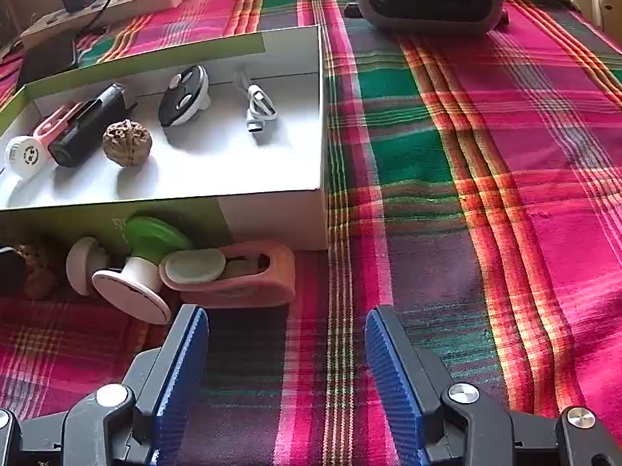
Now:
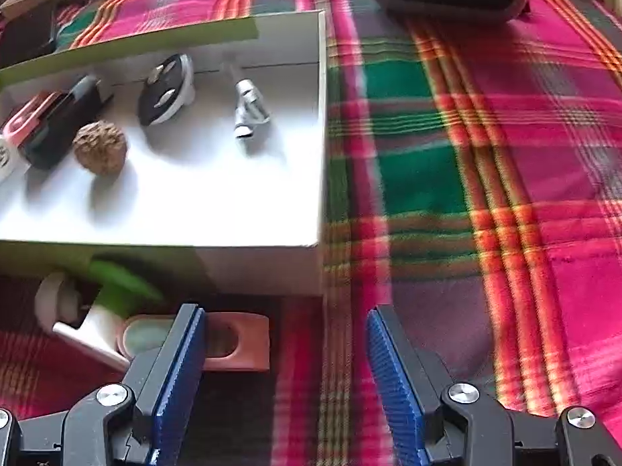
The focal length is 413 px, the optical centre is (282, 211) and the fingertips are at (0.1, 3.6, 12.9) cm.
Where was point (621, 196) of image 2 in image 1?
[594, 165]
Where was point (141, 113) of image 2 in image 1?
[161, 117]
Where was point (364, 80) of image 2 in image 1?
[359, 84]
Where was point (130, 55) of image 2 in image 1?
[150, 70]
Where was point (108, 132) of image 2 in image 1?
[135, 128]
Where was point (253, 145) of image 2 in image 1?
[263, 138]
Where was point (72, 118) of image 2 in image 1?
[99, 122]
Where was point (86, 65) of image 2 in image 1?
[109, 79]
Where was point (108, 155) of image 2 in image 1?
[135, 146]
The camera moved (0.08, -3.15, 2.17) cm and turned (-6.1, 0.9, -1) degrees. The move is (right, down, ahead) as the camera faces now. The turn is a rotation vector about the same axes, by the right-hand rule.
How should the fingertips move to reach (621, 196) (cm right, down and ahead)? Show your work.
Match in image 1: (594, 165)
Lens distortion: too large to triangulate
Estimated depth: about 14.4 cm
Right of the camera: about 15.8 cm
Down from the camera: about -0.7 cm
From the fingertips = (right, down, depth) - fingertips = (15.8, -0.7, 14.4) - (0.1, 3.6, 12.9) = (15.7, -4.3, 1.5) cm
Would the fingertips close on that exact spot? no
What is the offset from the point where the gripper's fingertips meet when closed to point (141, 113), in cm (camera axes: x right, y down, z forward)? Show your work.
Match in image 1: (161, 117)
Lens distortion: small
With the camera's turn undone = (161, 117) rotated by (6.1, -0.9, 1) degrees = (152, 67)
Parallax in y = 67 - 113 = -46 px
Pixels from centre = 67 - 211 = -144 px
Depth = (focal length * move down - pixels from centre * move ahead) / parallax = (413 * (-3.15) - (-144) * 2.17) / (-46) = (-1300.95 - (-312.48)) / (-46) = -988.47 / (-46) = 21.5 cm
Right of the camera: about -7.9 cm
Down from the camera: about -5.4 cm
From the fingertips = (right, down, depth) - fingertips = (-7.9, -5.4, 21.5) - (0.1, 3.6, 12.9) = (-8.0, -9.0, 8.6) cm
Would the fingertips close on that exact spot? no
